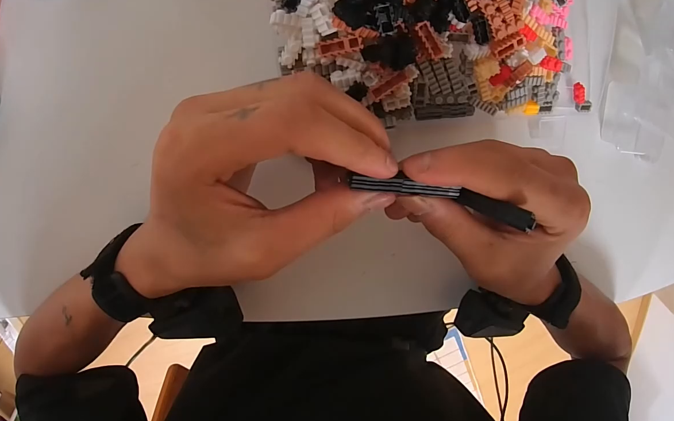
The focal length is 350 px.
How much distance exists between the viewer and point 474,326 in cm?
22.5

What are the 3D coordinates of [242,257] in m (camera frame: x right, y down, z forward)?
(-0.035, 0.018, 0.128)

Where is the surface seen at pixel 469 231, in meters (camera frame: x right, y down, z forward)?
(0.058, 0.009, 0.147)

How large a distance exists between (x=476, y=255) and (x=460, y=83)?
0.091m

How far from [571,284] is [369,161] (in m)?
0.177

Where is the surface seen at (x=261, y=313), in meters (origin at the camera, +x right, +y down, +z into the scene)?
(-0.051, 0.070, 0.230)

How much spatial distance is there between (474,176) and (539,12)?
0.116 m

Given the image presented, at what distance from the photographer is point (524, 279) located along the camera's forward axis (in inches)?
6.29

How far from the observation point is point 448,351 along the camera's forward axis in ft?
4.586

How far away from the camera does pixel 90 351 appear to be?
196 millimetres

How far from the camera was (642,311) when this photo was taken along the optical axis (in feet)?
5.144

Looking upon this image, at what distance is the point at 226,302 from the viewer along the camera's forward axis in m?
0.194

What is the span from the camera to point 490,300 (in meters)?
0.223

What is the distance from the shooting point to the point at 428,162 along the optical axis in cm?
12.7

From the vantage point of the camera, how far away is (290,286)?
23.2 cm
